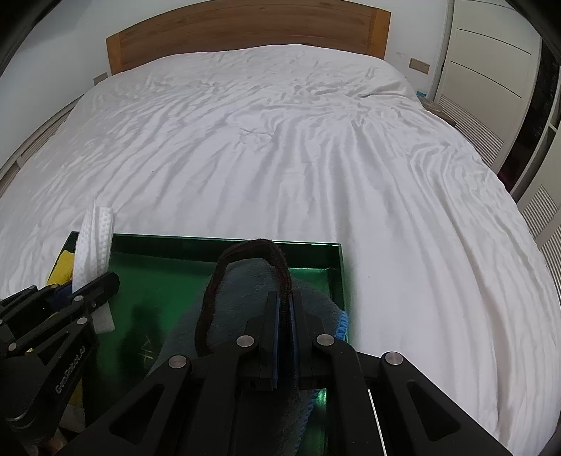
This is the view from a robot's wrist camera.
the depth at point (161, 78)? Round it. 65cm
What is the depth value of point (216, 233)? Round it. 19cm
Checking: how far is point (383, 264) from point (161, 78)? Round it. 99cm
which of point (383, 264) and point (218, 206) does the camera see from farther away Point (218, 206)
